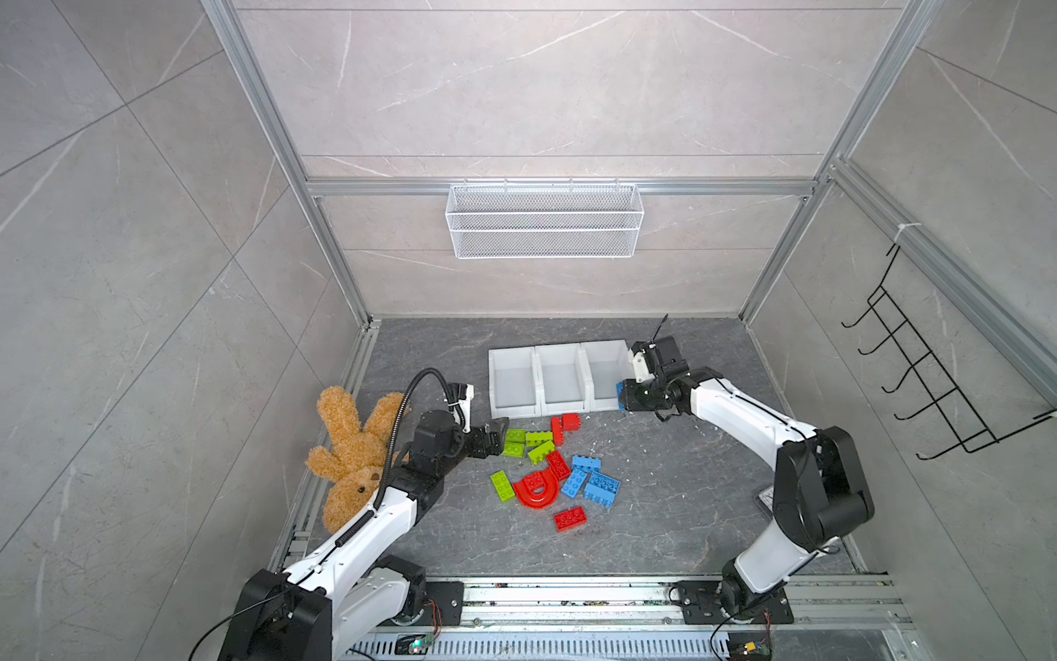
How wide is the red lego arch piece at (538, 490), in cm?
9.0
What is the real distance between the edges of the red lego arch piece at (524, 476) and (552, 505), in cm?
8.6
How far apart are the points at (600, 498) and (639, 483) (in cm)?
10.9
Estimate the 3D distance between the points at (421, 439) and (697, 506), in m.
0.616
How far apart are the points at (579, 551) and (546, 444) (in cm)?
23.5
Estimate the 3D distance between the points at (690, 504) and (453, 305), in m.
0.851
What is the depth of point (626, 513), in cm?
86.0
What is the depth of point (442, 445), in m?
0.655
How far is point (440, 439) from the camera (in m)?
0.646
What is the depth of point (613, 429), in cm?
98.9
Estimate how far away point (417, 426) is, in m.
0.630
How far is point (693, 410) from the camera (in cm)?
65.3
